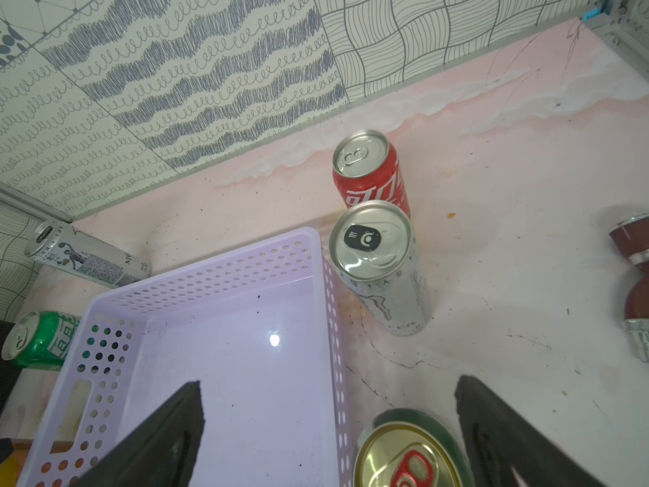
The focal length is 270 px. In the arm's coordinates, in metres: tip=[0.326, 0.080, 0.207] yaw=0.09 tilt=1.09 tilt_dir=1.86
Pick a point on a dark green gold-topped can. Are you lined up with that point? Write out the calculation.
Dark green gold-topped can: at (409, 455)
Spot straight below the gripper: (381, 411)
Gap right in the picture ≈ 0.014 m
Gap up in the picture ≈ -0.019 m
Picture right, in the arm's axes = (cos(yaw), sin(yaw)) = (cos(0.09), sin(0.09)) = (0.996, 0.090)
Picture up, in the arm's axes = (-sin(yaw), cos(yaw)) = (-0.090, 0.996)
Move = gap right · picture right + gap up · picture up = 0.014 · (0.996, 0.090) + (-0.019) · (-0.090, 0.996) = (0.016, -0.018) m
Goal = tip + move = (0.326, 0.080) + (0.016, -0.018) = (0.342, 0.062) m
Distance to move = √(0.016² + (-0.018)²) = 0.024 m
Lined up (within 0.02 m)? 0.024 ≥ 0.02, so no
